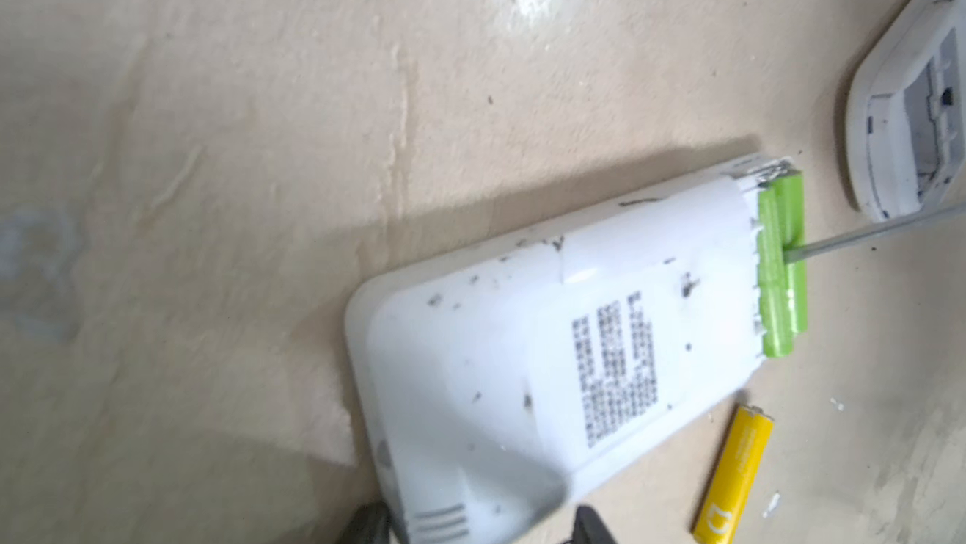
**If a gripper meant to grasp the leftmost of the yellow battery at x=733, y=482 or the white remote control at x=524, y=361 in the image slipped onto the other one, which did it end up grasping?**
the yellow battery

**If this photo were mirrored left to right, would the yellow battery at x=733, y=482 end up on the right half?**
no

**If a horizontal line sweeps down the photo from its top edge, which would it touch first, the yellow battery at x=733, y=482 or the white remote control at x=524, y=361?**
the white remote control

